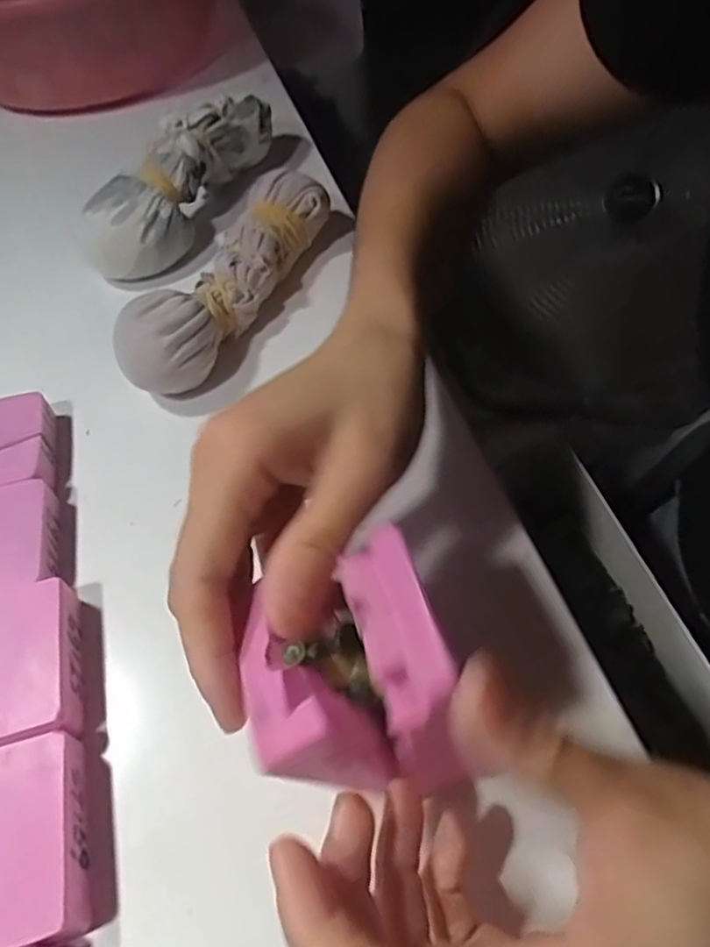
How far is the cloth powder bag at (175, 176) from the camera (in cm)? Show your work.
Opposite edges: (96, 269), (264, 101)
Actual size ≈ 14.7 cm
Apparent size = √((264 − 96)² + (269 − 101)²) = 238 px
Focal length ≈ 650 px
Depth = focal length × actual size ÷ apparent size = 650 × 14.7 ÷ 238 = 40.1 cm
